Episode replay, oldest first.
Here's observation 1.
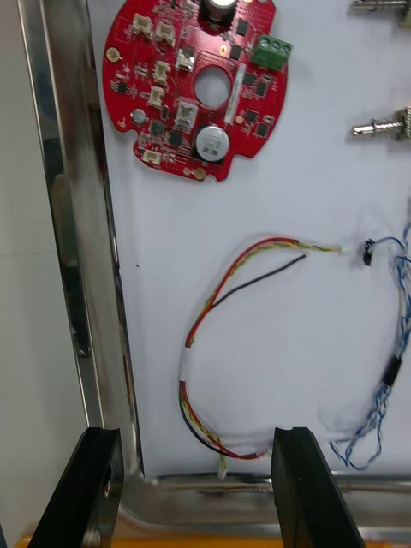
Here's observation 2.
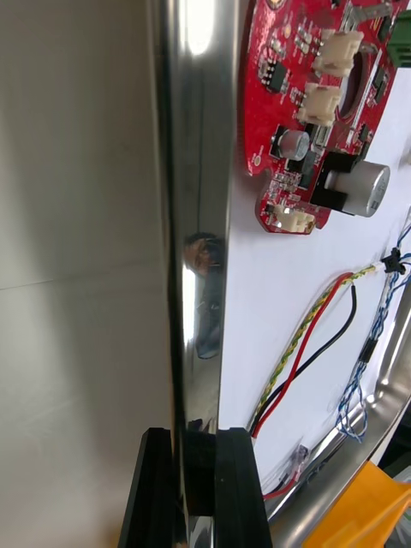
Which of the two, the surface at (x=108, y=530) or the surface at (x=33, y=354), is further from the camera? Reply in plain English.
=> Of the two, the surface at (x=108, y=530) and the surface at (x=33, y=354), the farther is the surface at (x=108, y=530).
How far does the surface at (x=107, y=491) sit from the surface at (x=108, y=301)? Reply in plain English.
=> The distance separating the surface at (x=108, y=301) and the surface at (x=107, y=491) is roughly 4.7 inches.
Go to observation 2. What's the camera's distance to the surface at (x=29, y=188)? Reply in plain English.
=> The depth of the surface at (x=29, y=188) is 3.9 inches.
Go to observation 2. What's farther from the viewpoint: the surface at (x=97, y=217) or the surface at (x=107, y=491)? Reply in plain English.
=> Depth comparison of the surface at (x=97, y=217) and the surface at (x=107, y=491): the farther is the surface at (x=107, y=491).
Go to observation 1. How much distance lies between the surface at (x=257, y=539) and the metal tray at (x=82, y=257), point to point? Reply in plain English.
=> Between the surface at (x=257, y=539) and the metal tray at (x=82, y=257), the distance is 8.0 inches.
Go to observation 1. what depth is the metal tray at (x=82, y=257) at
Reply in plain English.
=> Judging by eye, the metal tray at (x=82, y=257) is 6.8 inches from the camera.
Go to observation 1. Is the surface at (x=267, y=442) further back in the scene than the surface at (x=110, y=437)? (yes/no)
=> yes
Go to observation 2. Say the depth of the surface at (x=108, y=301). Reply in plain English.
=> The z-distance from the camera to the surface at (x=108, y=301) is 5.1 inches.
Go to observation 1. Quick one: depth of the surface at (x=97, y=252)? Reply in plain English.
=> The camera sees the surface at (x=97, y=252) at a depth of 7.3 inches.
